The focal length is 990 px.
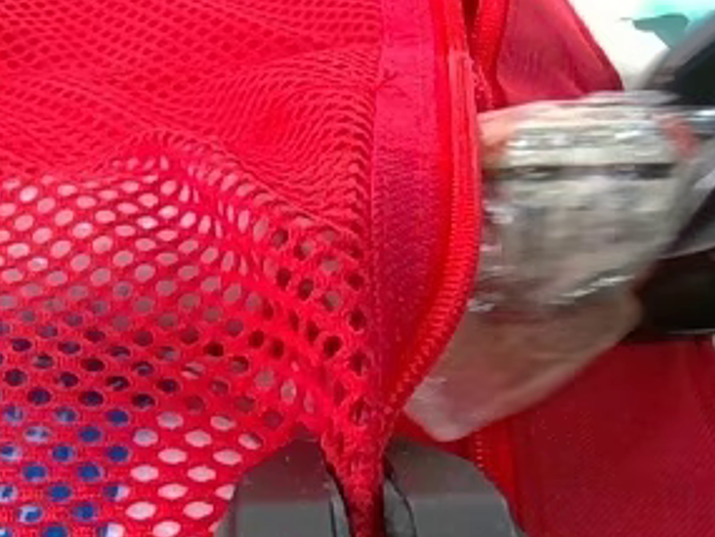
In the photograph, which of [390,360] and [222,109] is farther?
[222,109]

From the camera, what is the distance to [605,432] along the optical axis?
0.127 meters

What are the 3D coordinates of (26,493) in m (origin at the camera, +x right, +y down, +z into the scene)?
(-0.035, 0.024, 0.100)

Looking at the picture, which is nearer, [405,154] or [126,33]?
[405,154]

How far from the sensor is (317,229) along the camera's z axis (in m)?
0.109

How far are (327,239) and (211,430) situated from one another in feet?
0.079

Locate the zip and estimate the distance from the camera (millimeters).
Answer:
(427, 196), 117 millimeters

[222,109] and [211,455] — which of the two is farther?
[222,109]

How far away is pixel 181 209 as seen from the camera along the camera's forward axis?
12.7cm

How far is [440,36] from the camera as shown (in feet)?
0.525

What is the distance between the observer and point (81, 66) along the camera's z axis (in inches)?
6.90

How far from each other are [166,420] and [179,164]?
0.140ft

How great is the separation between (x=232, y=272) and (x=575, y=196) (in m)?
0.043

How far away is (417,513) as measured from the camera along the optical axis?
7.2cm

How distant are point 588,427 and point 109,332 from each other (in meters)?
0.061

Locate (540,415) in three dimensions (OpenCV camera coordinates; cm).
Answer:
(2.3, 1.9, 12.8)

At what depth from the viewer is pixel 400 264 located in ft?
0.355

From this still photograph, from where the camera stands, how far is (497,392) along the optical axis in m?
0.124
